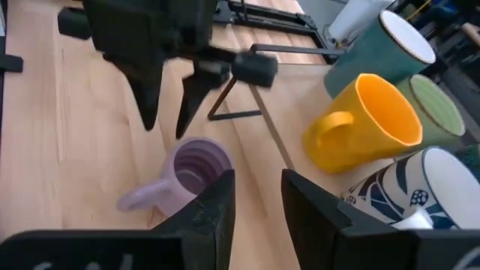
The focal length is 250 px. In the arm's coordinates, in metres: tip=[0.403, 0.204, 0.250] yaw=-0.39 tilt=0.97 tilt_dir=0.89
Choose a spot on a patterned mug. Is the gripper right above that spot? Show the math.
Patterned mug: pixel (427, 181)
Where the gripper would land: (170, 249)
Gap right in the picture ~ 0.164 m
Gap up in the picture ~ 0.031 m
Picture right, in the arm's axes = (cos(yaw), sin(yaw)) = (cos(-0.39), sin(-0.39)) = (0.925, -0.380)
Picture up, in the arm's axes = (-sin(yaw), cos(yaw)) = (0.380, 0.925)
Move = gap right * picture right + gap up * picture up = 0.164 * (0.925, -0.380) + 0.031 * (0.380, 0.925) = (0.163, -0.034) m
Goal = tip + move = (0.403, 0.204) + (0.163, -0.034) = (0.566, 0.170) m
Distance to move = sqrt(0.163**2 + (-0.034)**2) = 0.167 m
Lined up (within 0.02 m)? 0.167 >= 0.02, so no
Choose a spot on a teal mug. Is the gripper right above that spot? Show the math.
Teal mug: pixel (391, 52)
Where the gripper would land: (170, 249)
Gap right in the picture ~ 0.199 m
Gap up in the picture ~ 0.202 m
Picture right, in the arm's axes = (cos(yaw), sin(yaw)) = (cos(-0.39), sin(-0.39)) = (0.925, -0.380)
Picture up, in the arm's axes = (-sin(yaw), cos(yaw)) = (0.380, 0.925)
Move = gap right * picture right + gap up * picture up = 0.199 * (0.925, -0.380) + 0.202 * (0.380, 0.925) = (0.261, 0.111) m
Goal = tip + move = (0.403, 0.204) + (0.261, 0.111) = (0.664, 0.315) m
Distance to move = sqrt(0.261**2 + 0.111**2) = 0.284 m
Lined up (within 0.02 m)? 0.284 >= 0.02, so no
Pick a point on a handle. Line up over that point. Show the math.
Handle: pixel (337, 119)
Where the gripper would land: (170, 249)
Gap right in the picture ~ 0.114 m
Gap up in the picture ~ 0.097 m
Picture right, in the arm's axes = (cos(yaw), sin(yaw)) = (cos(-0.39), sin(-0.39)) = (0.925, -0.380)
Picture up, in the arm's axes = (-sin(yaw), cos(yaw)) = (0.380, 0.925)
Move = gap right * picture right + gap up * picture up = 0.114 * (0.925, -0.380) + 0.097 * (0.380, 0.925) = (0.142, 0.046) m
Goal = tip + move = (0.403, 0.204) + (0.142, 0.046) = (0.545, 0.250) m
Distance to move = sqrt(0.142**2 + 0.046**2) = 0.149 m
Lined up before the move (within 0.02 m)? 0.149 >= 0.02, so no
